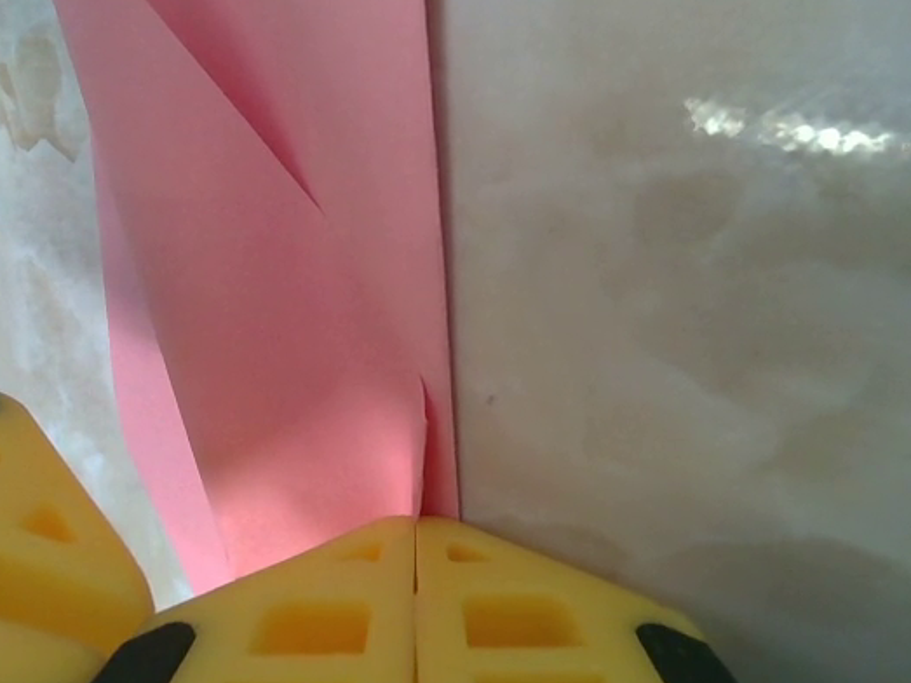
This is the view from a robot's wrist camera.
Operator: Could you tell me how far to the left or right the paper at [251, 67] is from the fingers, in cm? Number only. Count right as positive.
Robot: -2.4
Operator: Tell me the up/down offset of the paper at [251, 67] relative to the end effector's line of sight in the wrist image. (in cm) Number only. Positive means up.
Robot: 5.9
